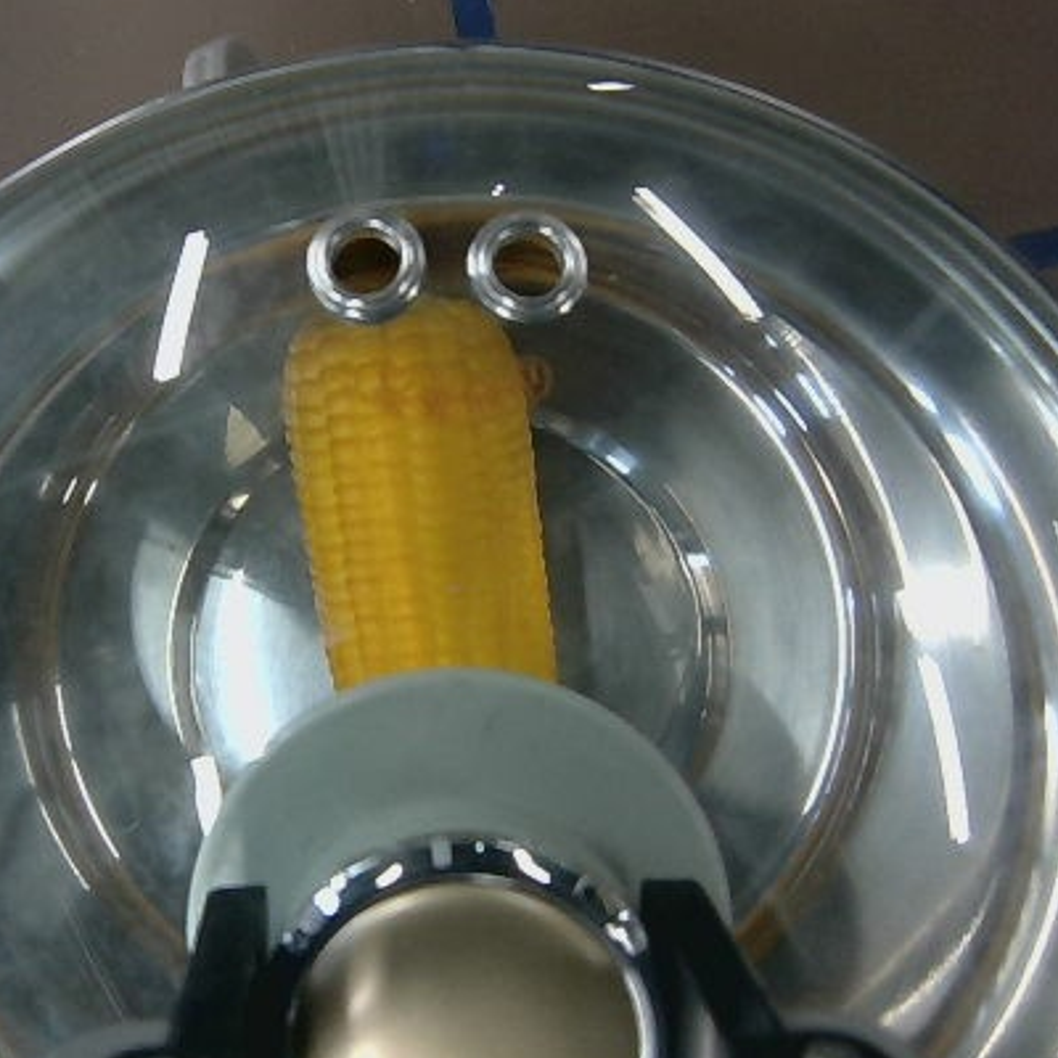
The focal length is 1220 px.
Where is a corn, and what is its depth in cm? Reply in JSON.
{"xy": [403, 411], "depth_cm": 23.3}
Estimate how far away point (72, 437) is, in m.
0.235
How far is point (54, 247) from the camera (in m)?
0.196
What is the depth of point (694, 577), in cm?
28.7
